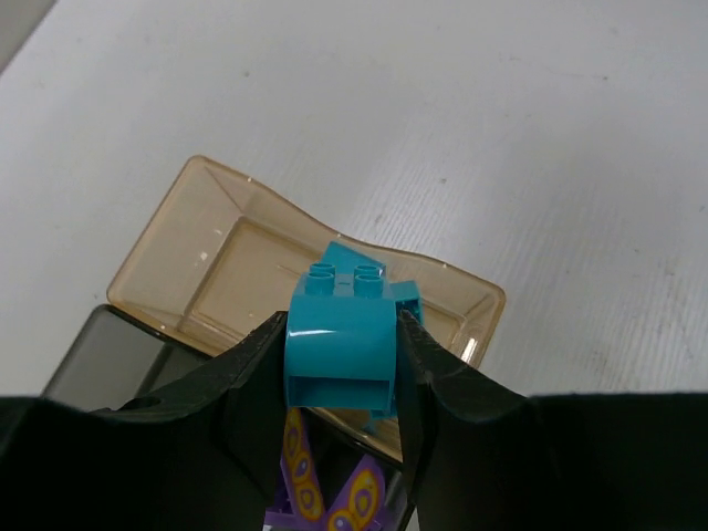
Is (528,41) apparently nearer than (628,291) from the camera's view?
No

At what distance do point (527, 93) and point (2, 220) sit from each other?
0.348 meters

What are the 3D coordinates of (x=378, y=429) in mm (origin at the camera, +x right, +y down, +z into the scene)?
(9, 67, 183)

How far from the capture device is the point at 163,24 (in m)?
0.309

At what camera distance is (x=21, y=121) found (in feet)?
0.973

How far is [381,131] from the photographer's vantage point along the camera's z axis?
0.900ft

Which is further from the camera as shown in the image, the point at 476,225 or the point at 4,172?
the point at 4,172

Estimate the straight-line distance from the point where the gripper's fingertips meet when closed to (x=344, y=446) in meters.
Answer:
0.080

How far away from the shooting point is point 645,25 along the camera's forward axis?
279 mm

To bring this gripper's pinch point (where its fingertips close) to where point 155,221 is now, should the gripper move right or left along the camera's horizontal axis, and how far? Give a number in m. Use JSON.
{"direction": "left", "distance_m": 0.087}

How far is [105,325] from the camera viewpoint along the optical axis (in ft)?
0.632

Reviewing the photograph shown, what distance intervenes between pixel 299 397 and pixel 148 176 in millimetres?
214

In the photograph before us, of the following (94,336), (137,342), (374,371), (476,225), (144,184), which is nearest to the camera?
(374,371)

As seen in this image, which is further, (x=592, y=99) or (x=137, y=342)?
(x=592, y=99)

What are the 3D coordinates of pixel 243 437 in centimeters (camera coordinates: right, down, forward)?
(-2.2, 3.2, 8.3)

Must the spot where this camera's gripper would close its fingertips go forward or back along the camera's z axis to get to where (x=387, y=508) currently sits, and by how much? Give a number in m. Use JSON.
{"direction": "forward", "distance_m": 0.048}

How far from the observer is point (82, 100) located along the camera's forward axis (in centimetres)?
29.7

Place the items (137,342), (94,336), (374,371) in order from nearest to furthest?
(374,371) → (94,336) → (137,342)

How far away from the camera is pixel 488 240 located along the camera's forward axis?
251 mm

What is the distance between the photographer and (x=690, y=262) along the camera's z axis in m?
0.239

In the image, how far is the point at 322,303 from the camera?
129 millimetres

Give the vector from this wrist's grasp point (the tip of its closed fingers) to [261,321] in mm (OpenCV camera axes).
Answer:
(-49, 12, 99)

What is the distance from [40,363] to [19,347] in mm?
18

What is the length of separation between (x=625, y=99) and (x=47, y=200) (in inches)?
14.76

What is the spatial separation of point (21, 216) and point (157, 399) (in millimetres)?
280

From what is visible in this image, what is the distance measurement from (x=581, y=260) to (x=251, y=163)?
0.678 ft

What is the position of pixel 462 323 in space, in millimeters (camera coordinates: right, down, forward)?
(58, 28, 237)
